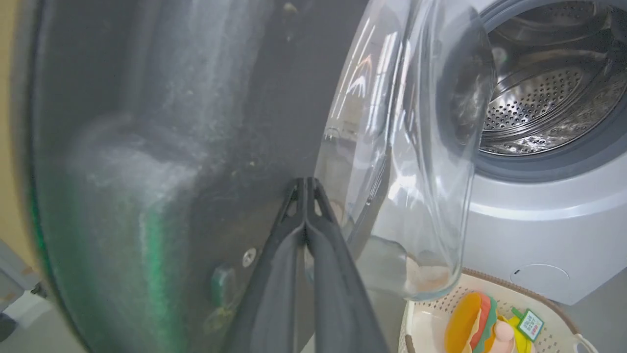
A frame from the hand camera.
(1) If I'm looking through this camera, how far away is the spot at column 543, row 199?
Solution: Roughly 45.4 centimetres from the viewpoint.
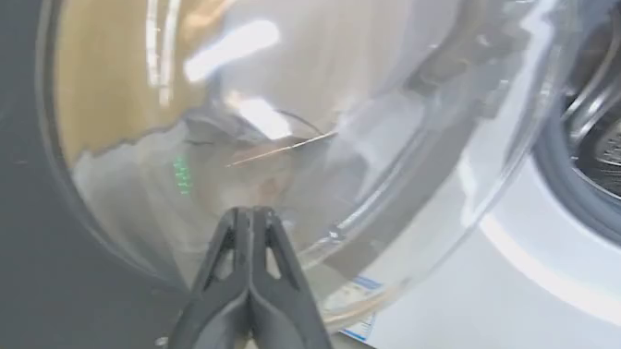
(2) If I'm looking through this camera, how far away is the spot at column 498, row 332?
Solution: Roughly 57.8 centimetres from the viewpoint.
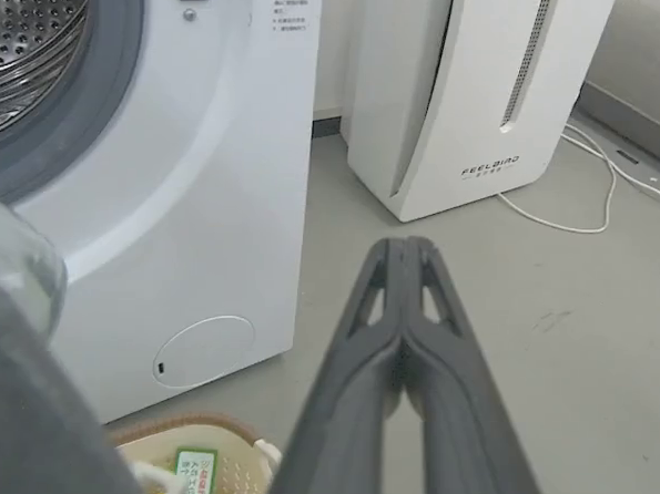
(3) If I'm looking through this camera, how far away is the spot at column 330, row 67?
Solution: Roughly 106.8 centimetres from the viewpoint.
